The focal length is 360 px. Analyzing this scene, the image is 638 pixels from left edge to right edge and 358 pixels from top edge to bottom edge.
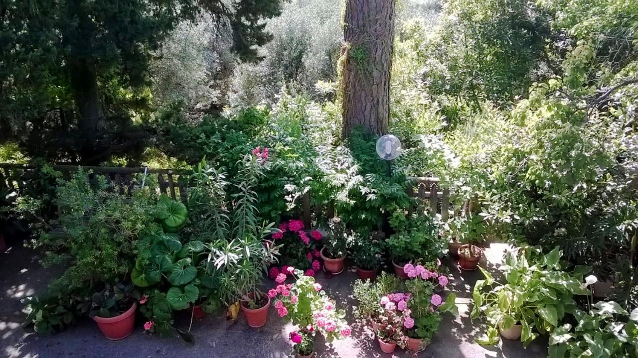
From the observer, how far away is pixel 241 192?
3.28m

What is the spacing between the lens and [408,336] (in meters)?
2.61

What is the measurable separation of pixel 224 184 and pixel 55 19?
2012 millimetres

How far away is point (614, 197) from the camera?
8.59 ft

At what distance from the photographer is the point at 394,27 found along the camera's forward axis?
4.04m

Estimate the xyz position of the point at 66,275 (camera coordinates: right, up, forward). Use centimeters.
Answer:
(-197, -76, 284)

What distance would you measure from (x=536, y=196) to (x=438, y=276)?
1022mm

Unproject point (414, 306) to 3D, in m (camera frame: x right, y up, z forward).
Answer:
(0.70, -0.93, 2.65)

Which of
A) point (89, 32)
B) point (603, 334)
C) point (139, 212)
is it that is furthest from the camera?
point (89, 32)

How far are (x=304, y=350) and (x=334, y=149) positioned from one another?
84.3 inches

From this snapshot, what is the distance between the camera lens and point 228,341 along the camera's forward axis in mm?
2775

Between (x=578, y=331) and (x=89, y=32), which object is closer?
(x=578, y=331)

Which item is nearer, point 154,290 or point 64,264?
point 154,290

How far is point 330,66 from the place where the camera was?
973 cm

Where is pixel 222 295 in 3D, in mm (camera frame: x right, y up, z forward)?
(-771, -929, 2904)

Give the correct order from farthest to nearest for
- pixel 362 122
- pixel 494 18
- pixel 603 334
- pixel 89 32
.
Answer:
pixel 494 18, pixel 362 122, pixel 89 32, pixel 603 334

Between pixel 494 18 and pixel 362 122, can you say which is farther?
pixel 494 18

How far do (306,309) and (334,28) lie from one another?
8844mm

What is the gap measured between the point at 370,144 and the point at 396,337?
2.00 m

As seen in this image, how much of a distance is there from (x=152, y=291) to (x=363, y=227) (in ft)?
6.14

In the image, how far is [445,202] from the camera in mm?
3549

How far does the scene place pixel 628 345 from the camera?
2.31m

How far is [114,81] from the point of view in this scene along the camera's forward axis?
4.96m
